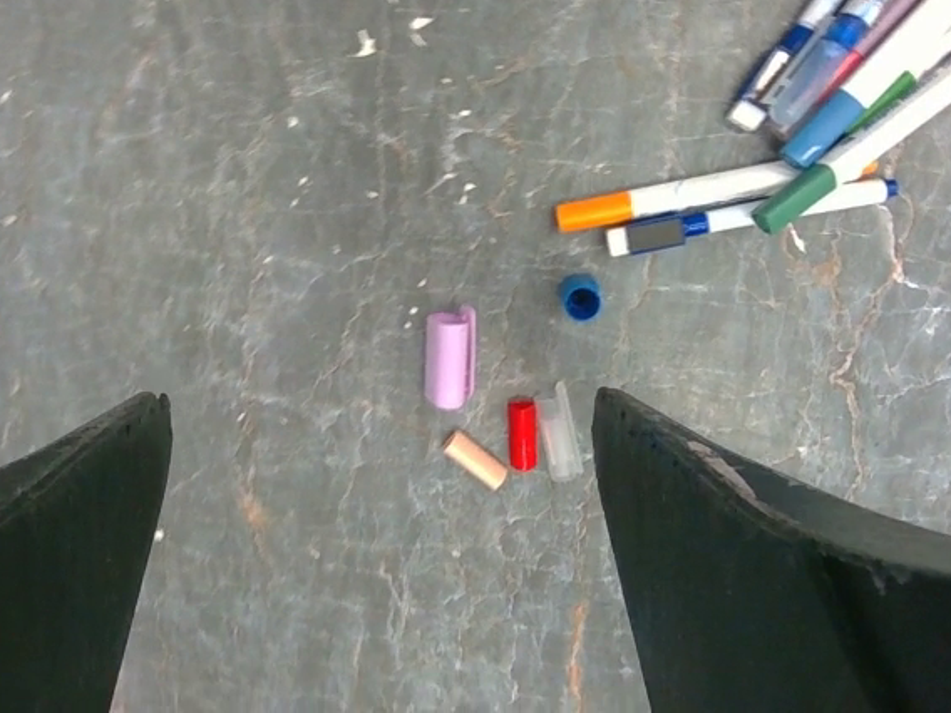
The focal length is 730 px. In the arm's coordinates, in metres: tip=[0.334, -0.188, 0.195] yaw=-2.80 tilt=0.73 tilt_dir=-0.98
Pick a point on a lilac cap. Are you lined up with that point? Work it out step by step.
Lilac cap: pixel (447, 323)
Going straight down, the gripper lands at: (468, 284)
Offset right in the picture ≈ -0.007 m
Offset up in the picture ≈ -0.014 m
Picture right, in the arm's axes = (cos(yaw), sin(yaw)) = (cos(-2.80), sin(-2.80)) = (-0.942, -0.335)
Picture up, in the arm's axes = (-sin(yaw), cos(yaw)) = (0.335, -0.942)
Move = offset right × picture right + offset up × picture up = -0.007 × (-0.942, -0.335) + (-0.014) × (0.335, -0.942) = (0.002, 0.016) m
Target = tip + move = (0.334, -0.188) + (0.002, 0.016) = (0.336, -0.172) m
Length of the move = √(0.002² + 0.016²) = 0.016 m
Lined up (within 0.02 m)? 0.016 < 0.02, so yes
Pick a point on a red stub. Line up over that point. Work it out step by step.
Red stub: pixel (521, 407)
Going straight down, the gripper lands at: (468, 284)
Offset right in the picture ≈ 0.025 m
Offset up in the picture ≈ -0.055 m
Picture right, in the arm's axes = (cos(yaw), sin(yaw)) = (cos(-2.80), sin(-2.80)) = (-0.942, -0.335)
Picture up, in the arm's axes = (-sin(yaw), cos(yaw)) = (0.335, -0.942)
Move = offset right × picture right + offset up × picture up = 0.025 × (-0.942, -0.335) + (-0.055) × (0.335, -0.942) = (-0.042, 0.043) m
Target = tip + move = (0.334, -0.188) + (-0.042, 0.043) = (0.292, -0.145) m
Length of the move = √((-0.042)² + 0.043²) = 0.060 m
Lined up already (within 0.02 m)? 0.060 ≥ 0.02, so no
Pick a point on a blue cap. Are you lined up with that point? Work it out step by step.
Blue cap: pixel (843, 109)
Going straight down, the gripper lands at: (468, 284)
Offset right in the picture ≈ 0.141 m
Offset up in the picture ≈ 0.072 m
Picture right, in the arm's axes = (cos(yaw), sin(yaw)) = (cos(-2.80), sin(-2.80)) = (-0.942, -0.335)
Picture up, in the arm's axes = (-sin(yaw), cos(yaw)) = (0.335, -0.942)
Move = offset right × picture right + offset up × picture up = 0.141 × (-0.942, -0.335) + 0.072 × (0.335, -0.942) = (-0.109, -0.115) m
Target = tip + move = (0.334, -0.188) + (-0.109, -0.115) = (0.225, -0.303) m
Length of the move = √((-0.109)² + (-0.115)²) = 0.158 m
Lined up (within 0.02 m)? 0.158 ≥ 0.02, so no
